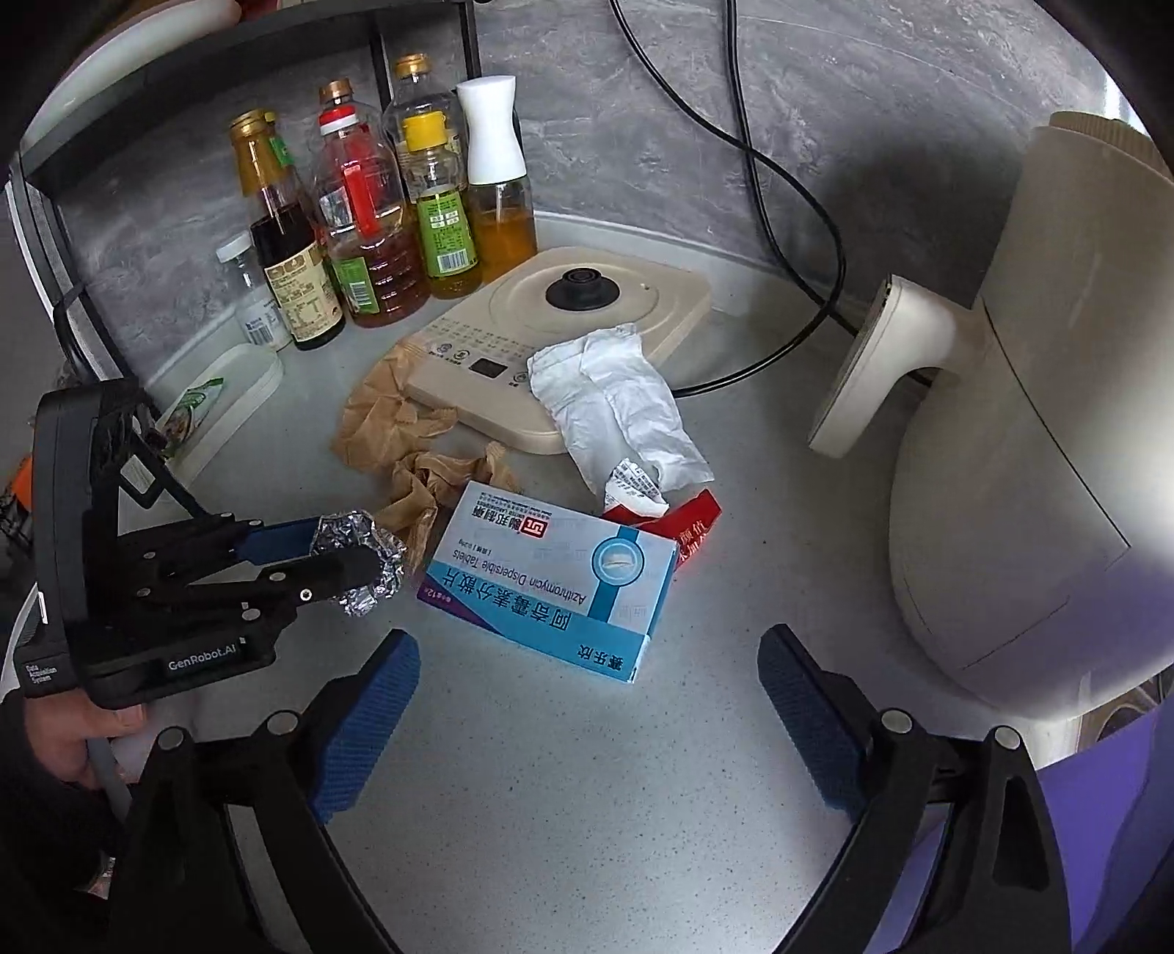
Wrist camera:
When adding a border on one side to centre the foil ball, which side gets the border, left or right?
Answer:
left
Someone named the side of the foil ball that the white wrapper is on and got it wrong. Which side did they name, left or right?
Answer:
left
